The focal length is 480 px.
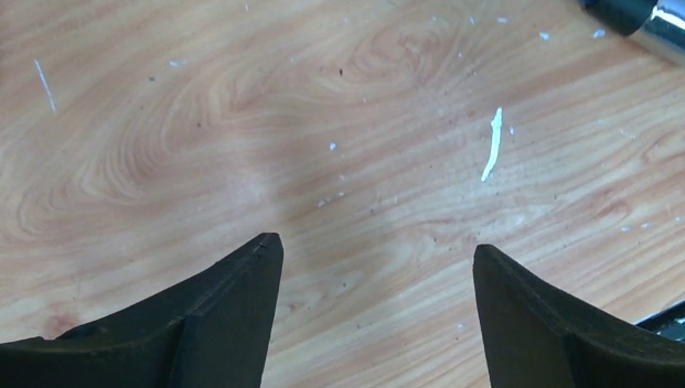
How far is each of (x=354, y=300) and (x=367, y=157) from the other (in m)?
0.066

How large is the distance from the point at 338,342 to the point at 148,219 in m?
0.101

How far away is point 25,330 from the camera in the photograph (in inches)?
8.59

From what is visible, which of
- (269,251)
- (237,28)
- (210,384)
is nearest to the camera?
(210,384)

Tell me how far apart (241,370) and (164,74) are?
0.145 meters

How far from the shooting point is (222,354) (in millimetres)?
97

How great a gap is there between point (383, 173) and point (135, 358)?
0.161 metres

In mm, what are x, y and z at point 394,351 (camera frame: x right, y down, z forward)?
(25, 73, 221)

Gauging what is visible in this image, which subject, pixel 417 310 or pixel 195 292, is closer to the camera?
pixel 195 292

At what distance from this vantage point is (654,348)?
6.6 cm

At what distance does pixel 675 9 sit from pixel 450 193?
0.402ft

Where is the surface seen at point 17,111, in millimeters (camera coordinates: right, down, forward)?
(-137, -35, 211)

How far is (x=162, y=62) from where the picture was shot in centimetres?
21.0

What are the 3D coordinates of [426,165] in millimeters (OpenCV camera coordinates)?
(38, -13, 215)

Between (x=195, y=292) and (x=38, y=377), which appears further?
(x=195, y=292)

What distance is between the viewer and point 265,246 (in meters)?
0.134

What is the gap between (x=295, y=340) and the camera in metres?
0.220

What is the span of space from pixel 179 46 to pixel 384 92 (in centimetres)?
9.0

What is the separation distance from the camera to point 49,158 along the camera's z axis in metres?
0.212

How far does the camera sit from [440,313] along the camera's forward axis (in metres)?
0.220

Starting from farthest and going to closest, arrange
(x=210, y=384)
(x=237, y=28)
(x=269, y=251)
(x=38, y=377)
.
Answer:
(x=237, y=28) > (x=269, y=251) > (x=210, y=384) > (x=38, y=377)

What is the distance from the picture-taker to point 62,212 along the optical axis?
21.4 centimetres

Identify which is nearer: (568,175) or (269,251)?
(269,251)
